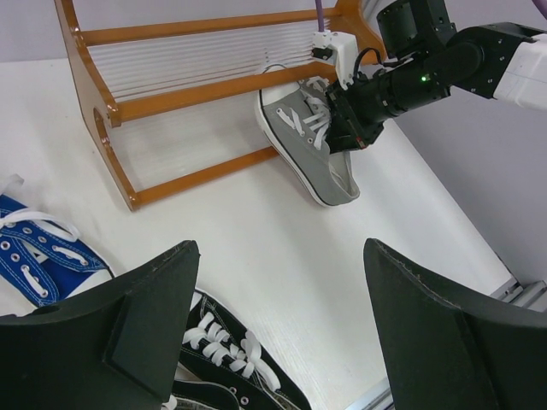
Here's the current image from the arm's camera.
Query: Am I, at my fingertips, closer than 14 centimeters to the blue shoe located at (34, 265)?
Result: nope
